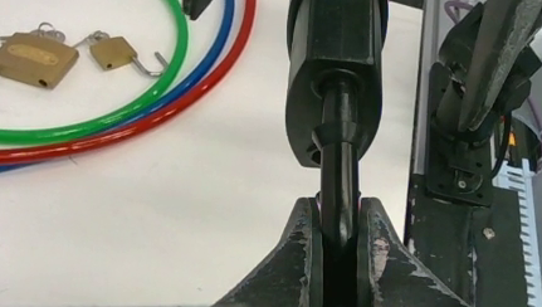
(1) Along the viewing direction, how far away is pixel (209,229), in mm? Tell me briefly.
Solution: From the viewpoint of this photo, pixel (209,229) is 481 millimeters away.
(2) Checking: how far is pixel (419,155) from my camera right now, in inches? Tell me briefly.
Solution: Pixel (419,155) appears at a camera distance of 21.8 inches.
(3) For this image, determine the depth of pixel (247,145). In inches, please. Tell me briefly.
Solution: In this image, the depth of pixel (247,145) is roughly 21.3 inches.
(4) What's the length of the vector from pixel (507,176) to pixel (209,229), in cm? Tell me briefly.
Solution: Pixel (507,176) and pixel (209,229) sit about 31.2 centimeters from each other.
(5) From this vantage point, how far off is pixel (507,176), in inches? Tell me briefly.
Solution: In camera coordinates, pixel (507,176) has a depth of 21.6 inches.
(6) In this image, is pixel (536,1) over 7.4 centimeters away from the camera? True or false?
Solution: True.
